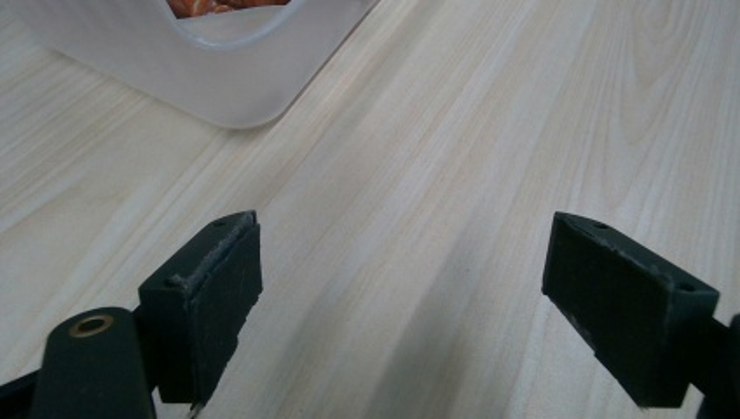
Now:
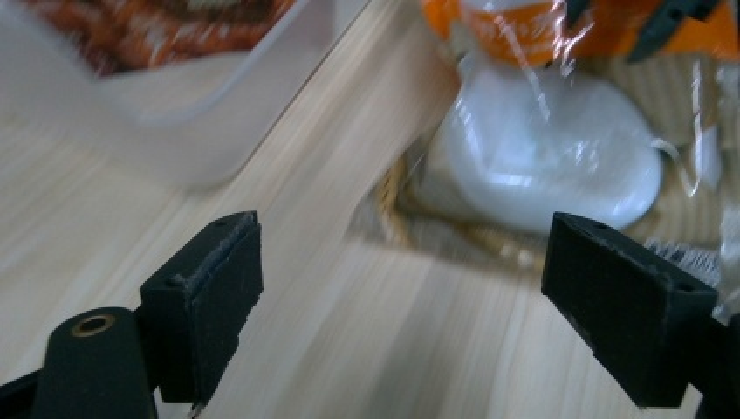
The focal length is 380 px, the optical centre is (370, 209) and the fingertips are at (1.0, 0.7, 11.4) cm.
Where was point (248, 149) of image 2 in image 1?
[291, 95]
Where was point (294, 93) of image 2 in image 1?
[336, 45]
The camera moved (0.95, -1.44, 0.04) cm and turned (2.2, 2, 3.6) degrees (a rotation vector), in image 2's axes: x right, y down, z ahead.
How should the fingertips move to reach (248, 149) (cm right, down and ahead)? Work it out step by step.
Match in image 1: (291, 95)
Lens distortion: small
Corrected for the turn = (291, 95) rotated by (-2.2, -2, -3.6) degrees = (271, 115)
Disparity in y = 115 − 149 = -34 px
Pixels from centre = 115 − 209 = -94 px
Depth = (focal length × move down − pixels from centre × move ahead) / disparity = (380 × (-1.44) − (-94) × 0.04) / (-34) = (-547.2 − (-3.76)) / (-34) = -543.44 / (-34) = 16.0 cm
Right of the camera = (x − centre x) × depth / focal length = (248 − 370) × 16.0 / 380 = -5.1 cm
Down from the camera = (y − centre y) × depth / focal length = (149 − 209) × 16.0 / 380 = -2.5 cm
From the fingertips = (right, down, depth) − fingertips = (-5.1, -2.5, 16.0) − (1.0, 0.7, 11.4) = (-6.1, -3.2, 4.6) cm
Between the fingers? no
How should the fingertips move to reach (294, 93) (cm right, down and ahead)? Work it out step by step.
Match in image 1: (336, 45)
Lens distortion: small
Corrected for the turn = (336, 45) rotated by (-2.2, -2, -3.6) degrees = (314, 64)
Disparity in y = 64 − 93 = -29 px
Pixels from centre = 64 − 209 = -145 px
Depth = (focal length × move down − pixels from centre × move ahead) / disparity = (380 × (-1.44) − (-145) × 0.04) / (-29) = (-547.2 − (-5.8)) / (-29) = -541.4 / (-29) = 18.7 cm
Right of the camera = (x − centre x) × depth / focal length = (294 − 370) × 18.7 / 380 = -3.7 cm
Down from the camera = (y − centre y) × depth / focal length = (93 − 209) × 18.7 / 380 = -5.7 cm
From the fingertips = (right, down, depth) − fingertips = (-3.7, -5.7, 18.7) − (1.0, 0.7, 11.4) = (-4.7, -6.4, 7.3) cm
Between the fingers? no
